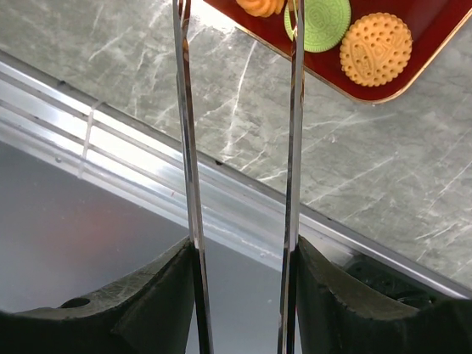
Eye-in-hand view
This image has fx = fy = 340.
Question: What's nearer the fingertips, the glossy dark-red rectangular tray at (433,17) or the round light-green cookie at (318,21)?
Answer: the round light-green cookie

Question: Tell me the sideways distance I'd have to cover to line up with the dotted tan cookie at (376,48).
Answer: right: 8.6 cm

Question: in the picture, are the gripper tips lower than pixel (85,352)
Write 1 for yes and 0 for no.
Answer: 0

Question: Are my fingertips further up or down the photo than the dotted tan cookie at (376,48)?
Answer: down

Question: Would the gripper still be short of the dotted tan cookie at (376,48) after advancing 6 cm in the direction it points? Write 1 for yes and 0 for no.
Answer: 1

